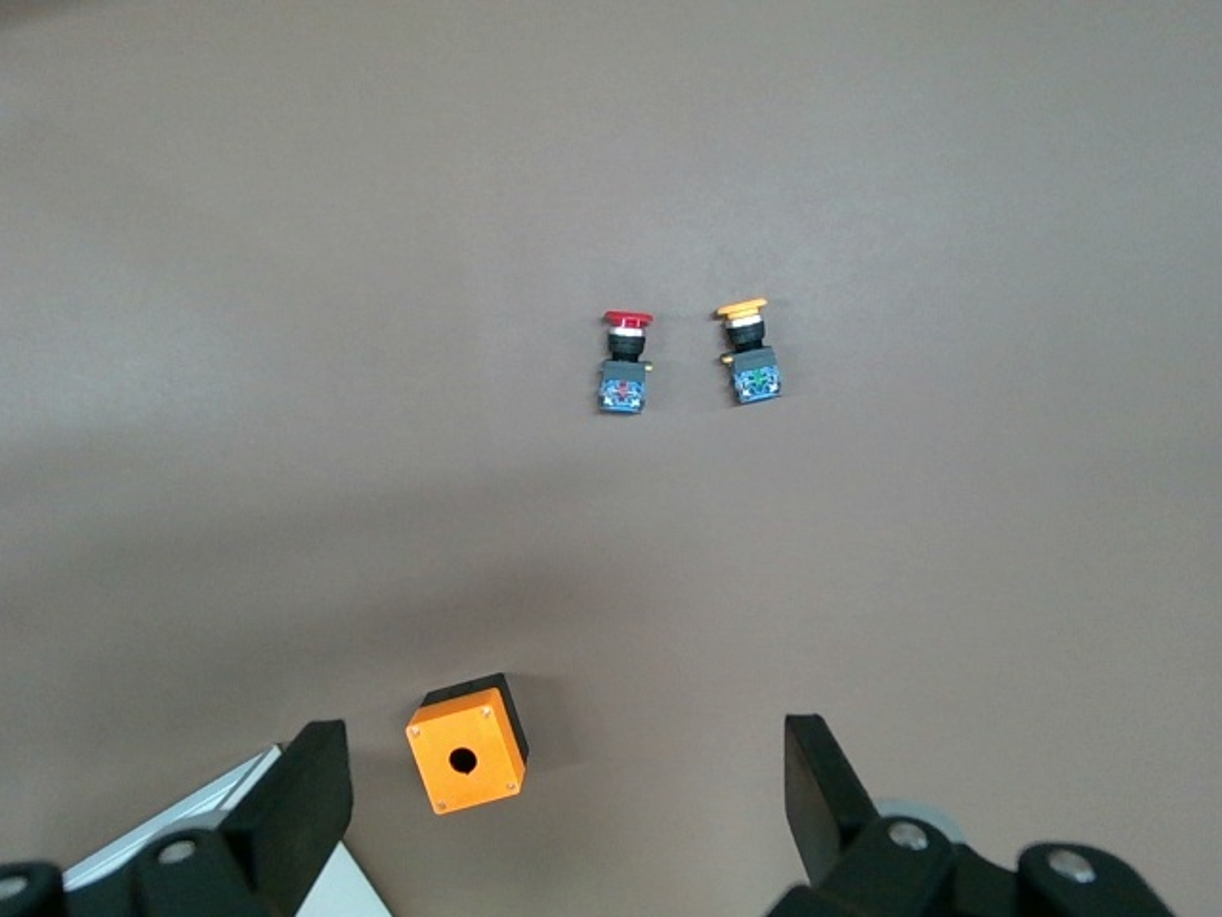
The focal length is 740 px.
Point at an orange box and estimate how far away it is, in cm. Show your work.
Pixel: (464, 734)
Edges: (450, 686), (484, 802)
Size in pixels = √((484 - 450)² + (802 - 686)²) = 121 px
True size ≈ 9.7 cm
Depth = focal length · true size / size in pixels = 740 · 9.7 / 121 = 59.3 cm
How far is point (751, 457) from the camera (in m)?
0.606
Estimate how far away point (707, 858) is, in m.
0.653
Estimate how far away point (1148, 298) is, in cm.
58.5
